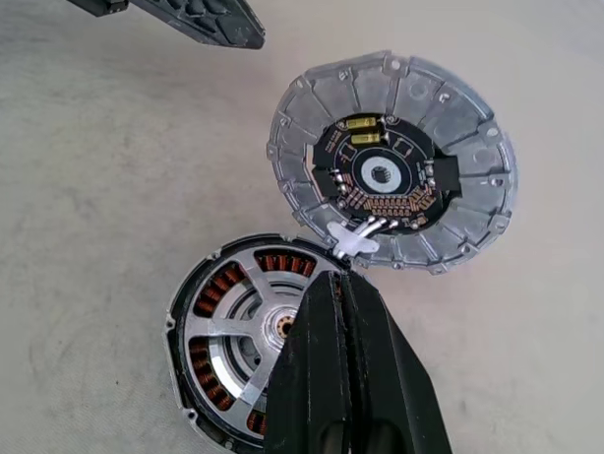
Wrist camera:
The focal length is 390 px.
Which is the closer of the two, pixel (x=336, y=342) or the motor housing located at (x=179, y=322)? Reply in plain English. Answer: Pixel (x=336, y=342).
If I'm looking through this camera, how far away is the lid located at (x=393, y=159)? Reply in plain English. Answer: Maybe 4.8 inches.
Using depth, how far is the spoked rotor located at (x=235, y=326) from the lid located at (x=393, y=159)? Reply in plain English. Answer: roughly 3.0 inches
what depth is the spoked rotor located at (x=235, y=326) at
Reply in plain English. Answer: Close to 5.1 inches.
